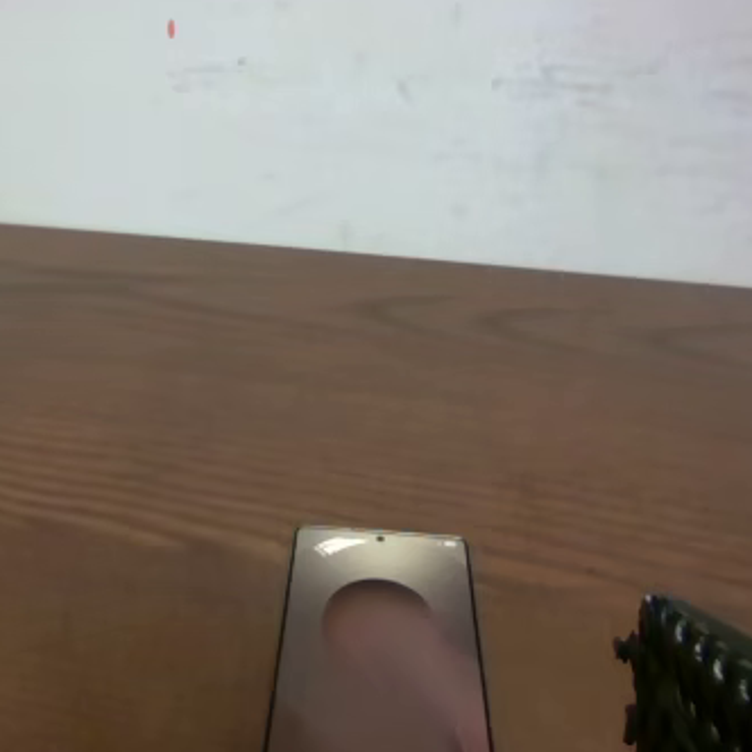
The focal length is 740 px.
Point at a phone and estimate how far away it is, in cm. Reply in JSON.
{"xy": [377, 703], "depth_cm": 27.1}
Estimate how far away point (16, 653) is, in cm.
28.4
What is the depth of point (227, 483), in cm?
37.1
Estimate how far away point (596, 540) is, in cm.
34.5
